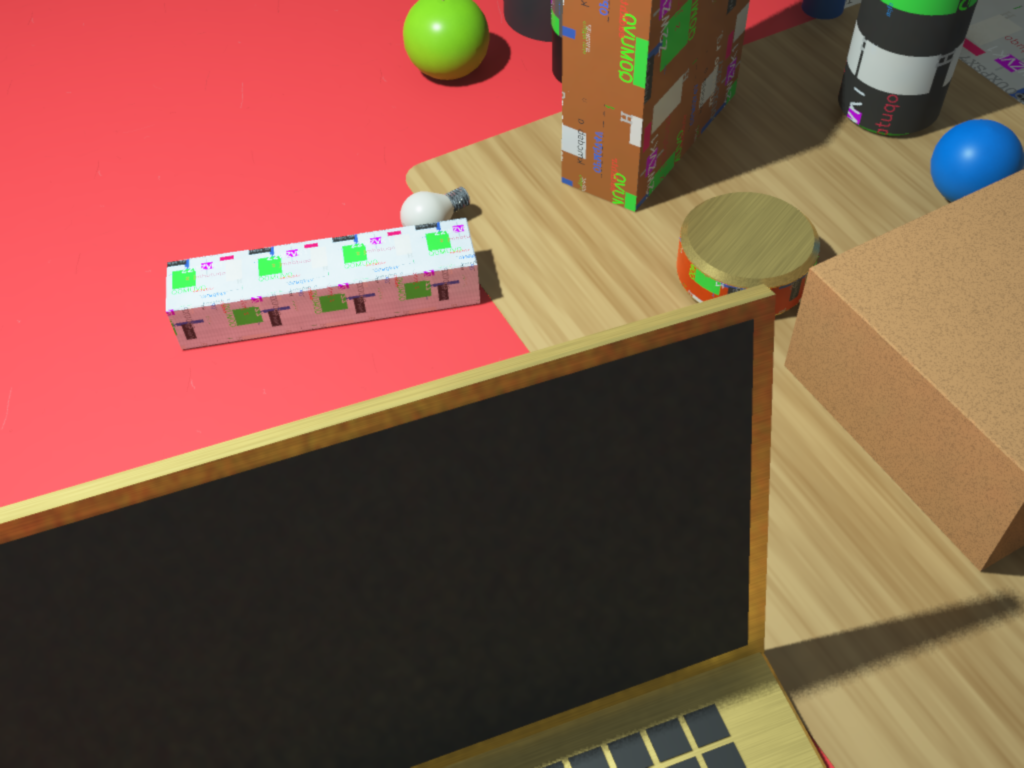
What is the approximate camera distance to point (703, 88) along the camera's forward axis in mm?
742

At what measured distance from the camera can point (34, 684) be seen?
0.385m

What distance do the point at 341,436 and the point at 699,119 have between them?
48.2cm

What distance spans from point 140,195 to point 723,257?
406 millimetres

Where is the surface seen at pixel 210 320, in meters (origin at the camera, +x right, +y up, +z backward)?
(-0.181, 0.038, -0.650)

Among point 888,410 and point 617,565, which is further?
point 888,410

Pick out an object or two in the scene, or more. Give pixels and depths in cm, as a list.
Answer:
- ball [974, 157]: 68.3 cm
- box [321, 283]: 64.7 cm

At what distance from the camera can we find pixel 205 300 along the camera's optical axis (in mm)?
641

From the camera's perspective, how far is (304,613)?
1.340ft

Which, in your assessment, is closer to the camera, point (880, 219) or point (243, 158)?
point (880, 219)

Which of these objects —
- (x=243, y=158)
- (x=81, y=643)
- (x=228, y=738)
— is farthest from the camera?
(x=243, y=158)

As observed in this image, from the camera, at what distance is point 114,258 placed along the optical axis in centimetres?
71.9

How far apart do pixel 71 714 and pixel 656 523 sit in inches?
9.26

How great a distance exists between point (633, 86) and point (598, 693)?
0.362m

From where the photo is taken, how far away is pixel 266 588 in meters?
0.396

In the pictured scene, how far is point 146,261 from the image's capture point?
71.6 cm

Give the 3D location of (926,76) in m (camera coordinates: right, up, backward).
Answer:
(0.279, 0.207, -0.728)

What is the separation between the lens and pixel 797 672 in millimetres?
523
